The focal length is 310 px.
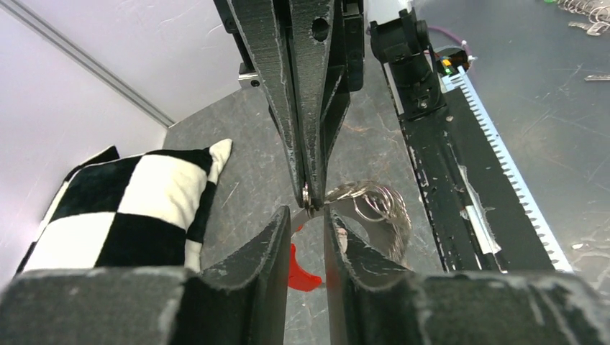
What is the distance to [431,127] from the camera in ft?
1.722

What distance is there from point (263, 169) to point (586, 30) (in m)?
0.603

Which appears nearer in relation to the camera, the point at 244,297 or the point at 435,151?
the point at 244,297

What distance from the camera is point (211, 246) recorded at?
2.106 feet

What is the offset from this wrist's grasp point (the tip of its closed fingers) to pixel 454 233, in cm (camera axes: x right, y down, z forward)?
(19.9, 6.4, 27.3)

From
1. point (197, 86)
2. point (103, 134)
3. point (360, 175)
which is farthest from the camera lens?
point (197, 86)

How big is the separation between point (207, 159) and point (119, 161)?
180 millimetres

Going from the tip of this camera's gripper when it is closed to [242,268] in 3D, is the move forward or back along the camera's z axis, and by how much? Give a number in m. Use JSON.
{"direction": "back", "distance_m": 0.071}

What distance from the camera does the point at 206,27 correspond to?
2.652 ft

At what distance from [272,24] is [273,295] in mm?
108

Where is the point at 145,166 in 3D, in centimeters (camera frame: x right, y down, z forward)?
(-33.6, -1.5, 63.2)

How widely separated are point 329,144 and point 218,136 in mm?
722

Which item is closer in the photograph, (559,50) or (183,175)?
(559,50)

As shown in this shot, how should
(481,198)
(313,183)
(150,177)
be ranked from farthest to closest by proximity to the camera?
(150,177) > (481,198) > (313,183)

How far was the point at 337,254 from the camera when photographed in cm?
9.2

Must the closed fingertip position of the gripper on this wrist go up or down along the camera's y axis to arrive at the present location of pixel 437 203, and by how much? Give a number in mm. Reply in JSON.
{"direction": "down", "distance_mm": 25}

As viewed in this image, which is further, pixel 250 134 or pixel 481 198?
pixel 250 134

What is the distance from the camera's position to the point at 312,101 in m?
0.140

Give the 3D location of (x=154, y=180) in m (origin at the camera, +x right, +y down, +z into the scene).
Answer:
(-0.310, 0.014, 0.616)

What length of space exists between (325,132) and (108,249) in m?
0.516

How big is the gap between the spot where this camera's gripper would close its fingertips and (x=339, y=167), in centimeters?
43.6

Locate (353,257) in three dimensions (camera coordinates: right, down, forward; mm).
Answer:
(12, 23, 87)

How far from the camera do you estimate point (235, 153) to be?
30.15 inches

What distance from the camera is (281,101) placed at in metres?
0.140

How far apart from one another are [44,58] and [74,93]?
0.313ft

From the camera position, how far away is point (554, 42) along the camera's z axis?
490mm

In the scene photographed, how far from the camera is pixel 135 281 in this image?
33mm
